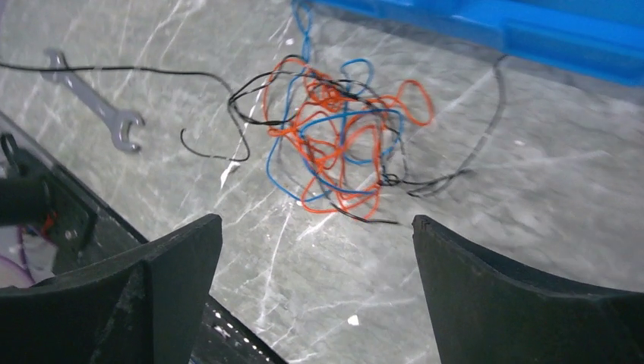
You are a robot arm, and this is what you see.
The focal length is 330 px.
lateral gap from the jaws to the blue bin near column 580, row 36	12.9 cm right.
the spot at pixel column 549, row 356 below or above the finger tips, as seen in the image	Below.
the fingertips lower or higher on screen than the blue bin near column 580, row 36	Lower.
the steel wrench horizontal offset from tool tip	23.9 cm left.
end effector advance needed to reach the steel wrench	21.7 cm.
